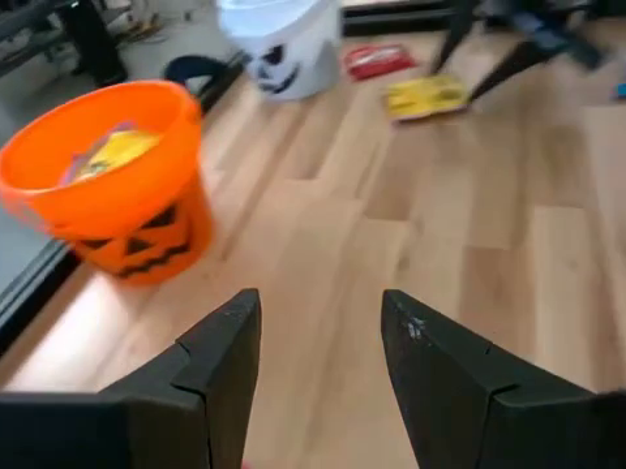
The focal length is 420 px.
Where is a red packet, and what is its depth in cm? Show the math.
Pixel: (372, 60)
Edge pixels: (347, 67), (407, 51)
Size in the image = √((407 - 347)² + (67 - 51)²) = 62 px
True size ≈ 7.9 cm
Depth = focal length × true size / size in the image = 420 × 7.9 / 62 = 53.5 cm
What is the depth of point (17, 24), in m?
3.052
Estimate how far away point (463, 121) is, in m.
0.414
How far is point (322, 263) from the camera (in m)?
0.323
